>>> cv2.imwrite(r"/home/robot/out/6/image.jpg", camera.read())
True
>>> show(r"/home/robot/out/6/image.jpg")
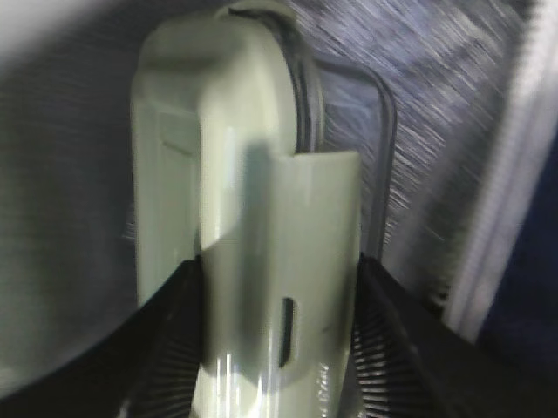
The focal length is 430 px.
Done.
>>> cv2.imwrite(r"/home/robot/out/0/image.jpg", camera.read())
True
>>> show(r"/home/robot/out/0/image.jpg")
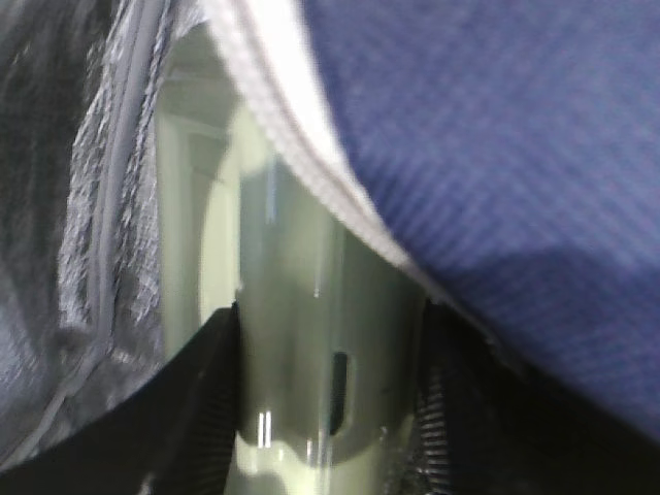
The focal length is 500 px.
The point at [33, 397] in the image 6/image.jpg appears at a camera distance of 6.0cm.
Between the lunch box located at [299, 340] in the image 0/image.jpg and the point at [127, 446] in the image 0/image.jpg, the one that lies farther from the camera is the lunch box located at [299, 340] in the image 0/image.jpg.
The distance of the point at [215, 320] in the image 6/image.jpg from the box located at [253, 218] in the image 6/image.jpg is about 3.0cm.
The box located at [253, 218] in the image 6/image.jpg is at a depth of 9.8cm.
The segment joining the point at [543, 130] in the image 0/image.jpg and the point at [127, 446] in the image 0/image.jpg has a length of 6.8cm.
